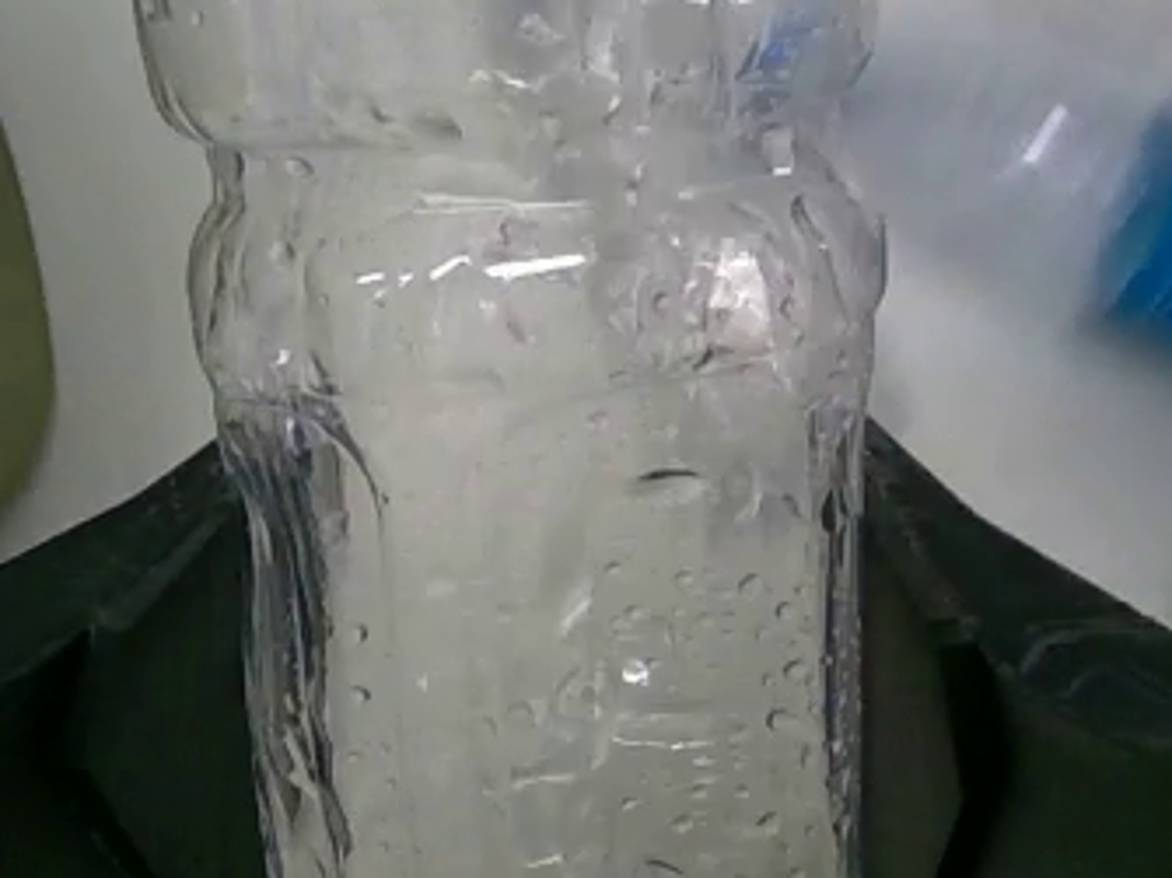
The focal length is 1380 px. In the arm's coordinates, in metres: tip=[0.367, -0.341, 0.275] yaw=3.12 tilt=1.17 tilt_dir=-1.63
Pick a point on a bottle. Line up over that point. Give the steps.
Bottle: pixel (516, 827)
Where the gripper would land: (535, 589)
Error right in the picture ≈ -0.005 m
Error up in the picture ≈ -0.040 m
Picture right, in the arm's axes = (cos(yaw), sin(yaw)) = (cos(3.12), sin(3.12)) = (-1.000, 0.022)
Picture up, in the arm's axes = (-sin(yaw), cos(yaw)) = (-0.022, -1.000)
Move = error right × picture right + error up × picture up = -0.005 × (-1.000, 0.022) + (-0.040) × (-0.022, -1.000) = (0.006, 0.040) m
Goal = tip + move = (0.367, -0.341) + (0.006, 0.040) = (0.373, -0.301) m
Length of the move = √(0.006² + 0.040²) = 0.040 m
Lined up before the move (within 0.02 m)? 0.040 ≥ 0.02, so no
